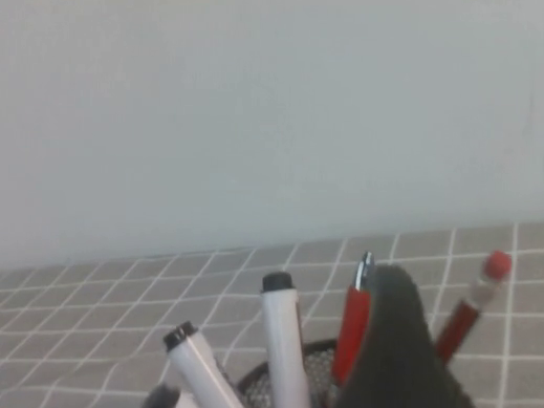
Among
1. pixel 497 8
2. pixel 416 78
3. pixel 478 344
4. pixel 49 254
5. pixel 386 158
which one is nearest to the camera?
pixel 478 344

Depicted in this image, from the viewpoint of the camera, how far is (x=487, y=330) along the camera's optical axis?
1.385 ft

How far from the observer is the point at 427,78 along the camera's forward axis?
1.638ft

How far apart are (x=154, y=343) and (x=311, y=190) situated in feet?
0.640

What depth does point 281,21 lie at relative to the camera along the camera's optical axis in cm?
52.0

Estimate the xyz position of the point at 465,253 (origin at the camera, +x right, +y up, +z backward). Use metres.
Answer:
(0.159, -0.040, -0.517)

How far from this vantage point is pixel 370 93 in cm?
52.3

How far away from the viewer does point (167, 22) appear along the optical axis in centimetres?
55.9

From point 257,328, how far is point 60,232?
1.109ft

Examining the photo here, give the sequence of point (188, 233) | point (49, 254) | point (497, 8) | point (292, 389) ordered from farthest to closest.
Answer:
1. point (49, 254)
2. point (188, 233)
3. point (497, 8)
4. point (292, 389)

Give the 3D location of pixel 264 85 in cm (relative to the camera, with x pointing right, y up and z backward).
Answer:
(-0.6, 10.4, -55.5)

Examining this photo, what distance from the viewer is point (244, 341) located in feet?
1.615

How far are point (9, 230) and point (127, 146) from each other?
227mm

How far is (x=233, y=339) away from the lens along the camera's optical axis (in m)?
0.500

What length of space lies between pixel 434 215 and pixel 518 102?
12.4 centimetres

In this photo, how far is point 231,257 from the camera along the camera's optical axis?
2.070 ft

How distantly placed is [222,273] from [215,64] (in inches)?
7.69

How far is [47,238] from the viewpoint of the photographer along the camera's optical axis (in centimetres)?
75.3

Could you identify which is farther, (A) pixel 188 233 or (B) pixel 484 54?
(A) pixel 188 233

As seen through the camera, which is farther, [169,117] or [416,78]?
[169,117]

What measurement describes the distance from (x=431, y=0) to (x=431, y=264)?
0.679ft

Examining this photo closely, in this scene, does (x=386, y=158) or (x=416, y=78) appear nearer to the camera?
(x=416, y=78)

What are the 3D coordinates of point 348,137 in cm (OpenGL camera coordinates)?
(6.7, 5.8, -55.0)
